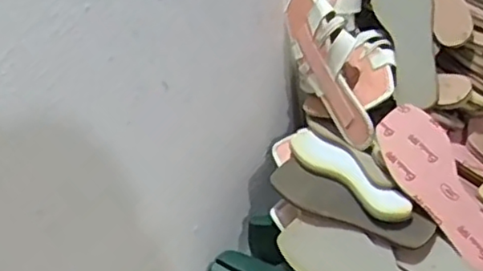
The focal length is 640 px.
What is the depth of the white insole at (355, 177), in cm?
85.6
